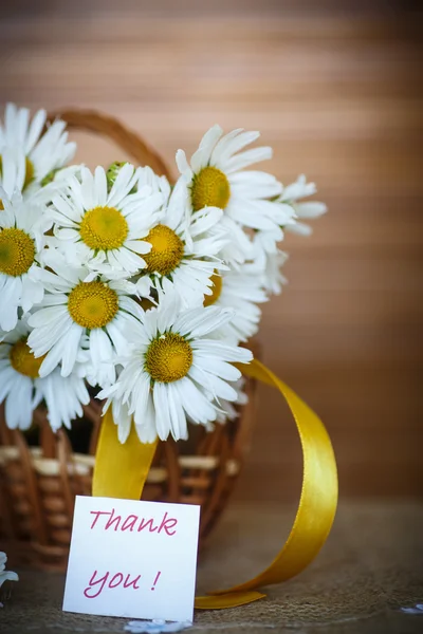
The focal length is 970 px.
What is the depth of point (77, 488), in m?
0.537
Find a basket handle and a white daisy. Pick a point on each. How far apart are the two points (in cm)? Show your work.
Basket handle: pixel (114, 135), depth ≈ 56.1 cm
White daisy: pixel (173, 372), depth ≈ 46.5 cm
Difference across the image ≈ 13.7 cm
Depth difference = 56.1 − 46.5 = 9.6 cm
Total distance = √(difference across the image² + depth difference²) = √(13.7² + 9.6²) = 16.7 cm
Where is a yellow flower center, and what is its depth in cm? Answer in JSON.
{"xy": [163, 250], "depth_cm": 47.5}
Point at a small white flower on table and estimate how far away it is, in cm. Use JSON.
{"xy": [155, 627], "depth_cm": 45.2}
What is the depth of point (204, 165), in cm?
50.2
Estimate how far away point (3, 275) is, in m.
0.473
